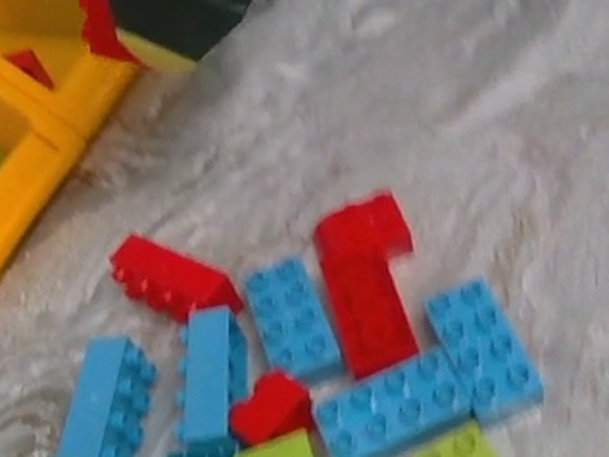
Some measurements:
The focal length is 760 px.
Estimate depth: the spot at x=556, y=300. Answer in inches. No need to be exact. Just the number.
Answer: 14
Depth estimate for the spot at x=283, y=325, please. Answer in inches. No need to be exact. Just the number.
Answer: 14
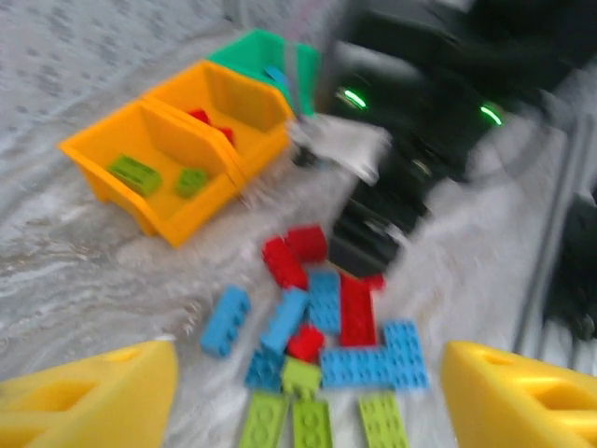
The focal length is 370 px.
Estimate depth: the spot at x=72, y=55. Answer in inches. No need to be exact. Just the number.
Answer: 23
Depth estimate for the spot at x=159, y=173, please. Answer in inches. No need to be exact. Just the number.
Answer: 18
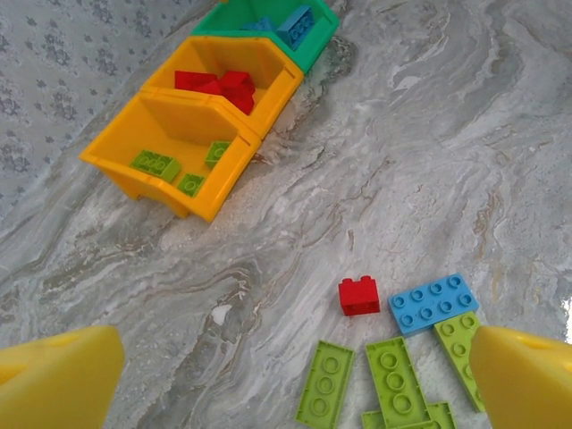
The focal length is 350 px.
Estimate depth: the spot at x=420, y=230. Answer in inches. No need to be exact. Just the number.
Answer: 13
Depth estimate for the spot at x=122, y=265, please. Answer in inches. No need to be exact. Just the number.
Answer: 16
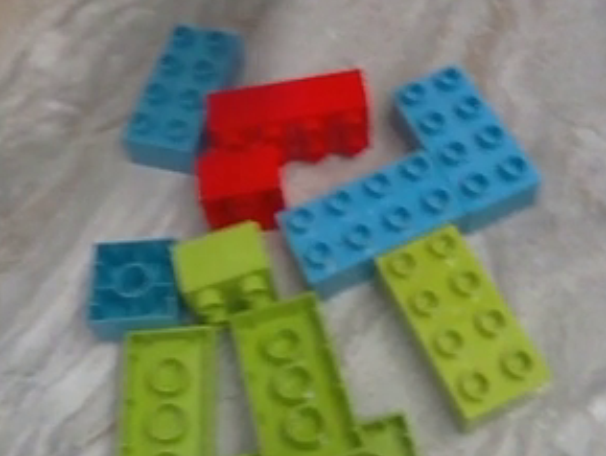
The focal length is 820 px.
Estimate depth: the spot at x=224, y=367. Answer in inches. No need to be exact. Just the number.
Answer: 12
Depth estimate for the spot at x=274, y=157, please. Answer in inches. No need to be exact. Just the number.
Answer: 12
